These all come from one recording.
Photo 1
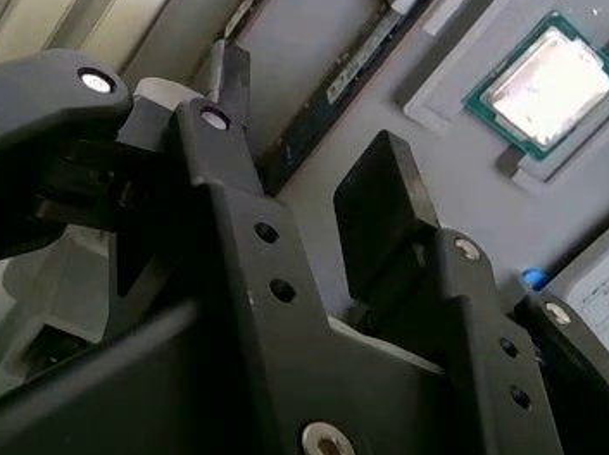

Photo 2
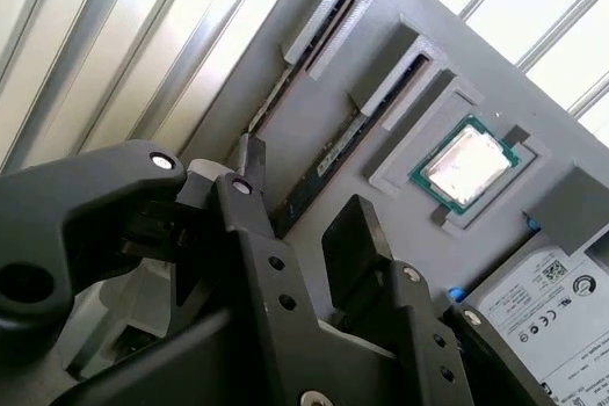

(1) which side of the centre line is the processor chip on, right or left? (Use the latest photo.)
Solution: right
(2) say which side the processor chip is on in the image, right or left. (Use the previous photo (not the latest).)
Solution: right
